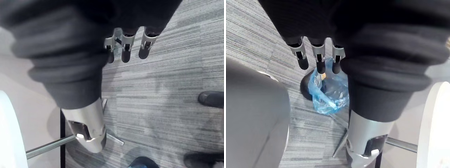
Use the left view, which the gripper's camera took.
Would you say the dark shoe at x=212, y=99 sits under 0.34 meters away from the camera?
Nope.
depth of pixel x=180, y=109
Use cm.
Its depth is about 51.6 centimeters.
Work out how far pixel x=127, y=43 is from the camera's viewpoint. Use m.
0.148 meters from the camera.
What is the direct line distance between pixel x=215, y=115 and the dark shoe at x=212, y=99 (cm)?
Around 7.6 centimeters, point to point.
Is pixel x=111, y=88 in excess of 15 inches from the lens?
Yep.
